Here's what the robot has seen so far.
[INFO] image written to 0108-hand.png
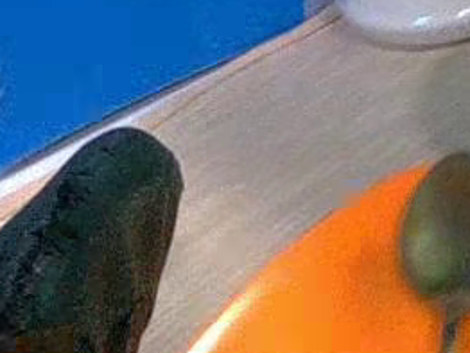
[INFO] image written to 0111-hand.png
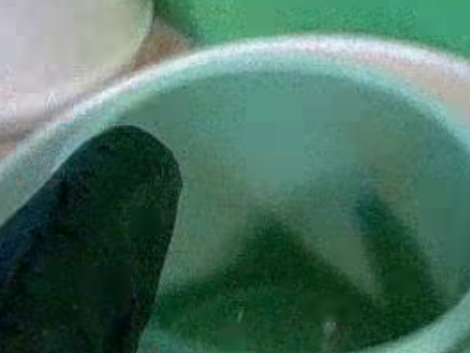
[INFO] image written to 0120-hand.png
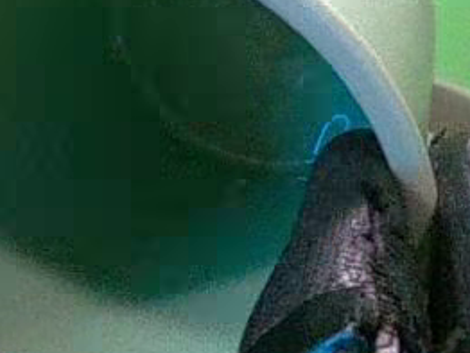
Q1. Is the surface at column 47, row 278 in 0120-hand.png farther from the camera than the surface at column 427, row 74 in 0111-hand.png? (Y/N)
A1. N

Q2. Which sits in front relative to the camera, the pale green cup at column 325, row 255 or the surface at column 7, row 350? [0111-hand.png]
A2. The surface at column 7, row 350

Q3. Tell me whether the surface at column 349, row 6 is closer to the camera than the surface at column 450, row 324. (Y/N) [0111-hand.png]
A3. N

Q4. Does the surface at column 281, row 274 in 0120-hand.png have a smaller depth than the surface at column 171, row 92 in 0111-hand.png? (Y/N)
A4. Y

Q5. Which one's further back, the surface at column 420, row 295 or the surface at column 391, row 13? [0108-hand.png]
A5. The surface at column 391, row 13

